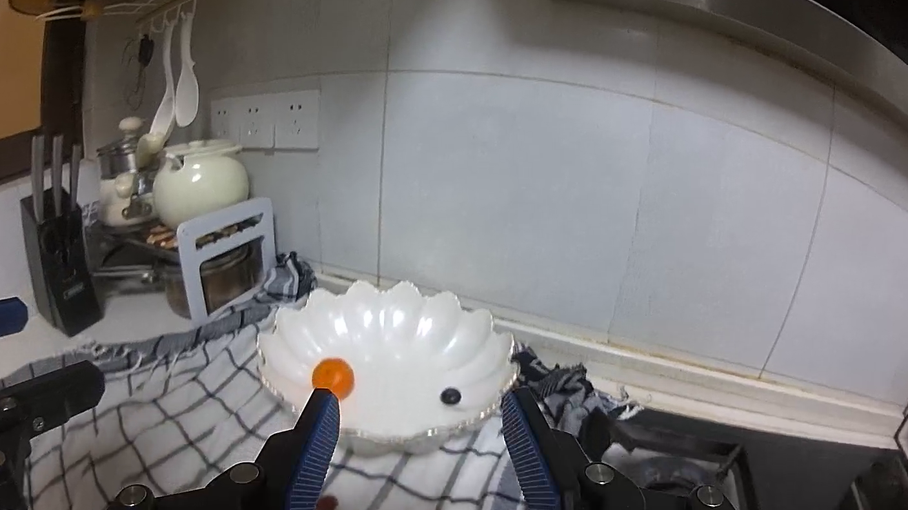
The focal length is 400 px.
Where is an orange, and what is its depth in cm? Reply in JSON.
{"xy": [334, 374], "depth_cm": 40.5}
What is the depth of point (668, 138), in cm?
36.3
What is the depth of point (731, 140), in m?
0.327
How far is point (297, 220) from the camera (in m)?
0.613
